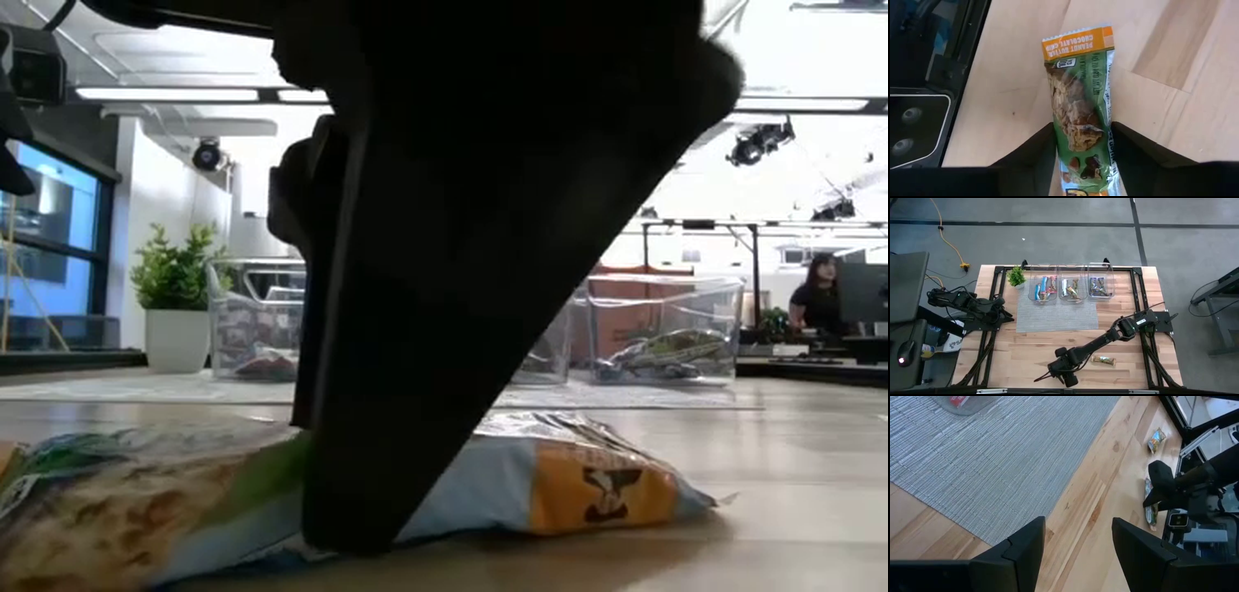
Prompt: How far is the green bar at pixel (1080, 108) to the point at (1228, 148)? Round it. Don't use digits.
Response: Nine centimetres

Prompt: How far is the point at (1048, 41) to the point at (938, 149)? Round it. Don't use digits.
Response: Ten centimetres

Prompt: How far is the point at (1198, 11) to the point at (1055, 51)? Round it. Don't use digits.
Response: Eight centimetres

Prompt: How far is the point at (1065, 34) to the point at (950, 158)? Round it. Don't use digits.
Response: Eleven centimetres

